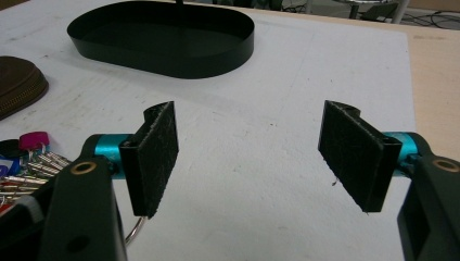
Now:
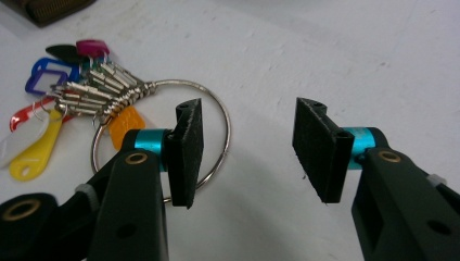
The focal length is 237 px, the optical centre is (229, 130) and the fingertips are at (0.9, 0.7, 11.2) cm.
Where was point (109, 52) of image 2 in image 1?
[48, 143]
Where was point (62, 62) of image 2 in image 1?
[4, 157]
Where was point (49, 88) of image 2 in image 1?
out of view
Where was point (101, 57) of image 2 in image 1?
[39, 149]
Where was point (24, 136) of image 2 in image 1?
out of view
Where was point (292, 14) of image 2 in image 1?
[206, 92]
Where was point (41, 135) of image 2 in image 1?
out of view
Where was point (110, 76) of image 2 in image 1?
[47, 164]
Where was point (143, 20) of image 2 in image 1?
[84, 109]
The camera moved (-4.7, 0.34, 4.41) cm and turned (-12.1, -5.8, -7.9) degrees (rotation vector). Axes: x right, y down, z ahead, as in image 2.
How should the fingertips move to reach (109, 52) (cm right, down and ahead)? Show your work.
In image 1: (48, 143)
Lens distortion: small
With the camera's turn undone = (48, 143) rotated by (12.1, 5.8, 7.9) degrees = (83, 71)
Shift in x = 83 - 109 = -26 px
Pixels from centre = 83 - 229 = -146 px
Depth = (focal length * move right - pixels from centre * move ahead) / shift = (237 * (-4.7) - (-146) * 4.41) / (-26) = (-1113.9 - (-643.86)) / (-26) = -470.04 / (-26) = 18.1 cm
Right of the camera = (x - centre x) * depth / focal length = (109 - 229) * 18.1 / 237 = -9.2 cm
Down from the camera = (y - centre y) * depth / focal length = (52 - 130) * 18.1 / 237 = -6.0 cm
From the fingertips = (right, down, depth) - fingertips = (-9.2, -6.0, 18.1) - (0.9, 0.7, 11.2) = (-10.1, -6.7, 6.9) cm
If I closed now, would that point be between the fingertips? no
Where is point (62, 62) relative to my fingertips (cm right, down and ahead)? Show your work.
In image 1: (4, 157)
Lens distortion: small
With the camera's turn undone = (4, 157) rotated by (12.1, 5.8, 7.9) degrees = (45, 79)
Shift in x = 45 - 62 = -17 px
Pixels from centre = 45 - 229 = -184 px
Depth = (focal length * move right - pixels from centre * move ahead) / shift = (237 * (-4.7) - (-184) * 4.41) / (-17) = (-1113.9 - (-811.44)) / (-17) = -302.46 / (-17) = 17.8 cm
Right of the camera ~ -12.7 cm
Down from the camera ~ -5.2 cm
From the fingertips = (right, down, depth) - fingertips = (-12.7, -5.2, 17.8) - (0.9, 0.7, 11.2) = (-13.6, -5.9, 6.6) cm
If I closed now, would that point be between the fingertips? no
